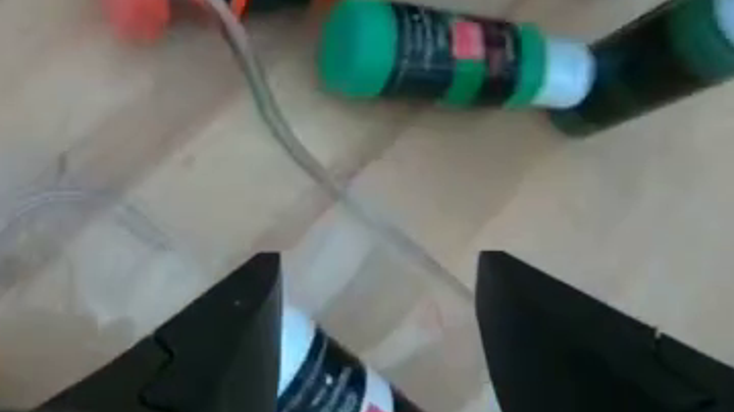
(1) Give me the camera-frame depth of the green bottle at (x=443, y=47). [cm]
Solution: 22.1
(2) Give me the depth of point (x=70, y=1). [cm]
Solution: 20.0
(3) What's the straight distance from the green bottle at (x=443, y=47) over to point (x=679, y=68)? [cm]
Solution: 8.0
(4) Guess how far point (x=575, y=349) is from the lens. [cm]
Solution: 7.7
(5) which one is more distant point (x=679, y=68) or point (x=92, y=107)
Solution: point (x=679, y=68)
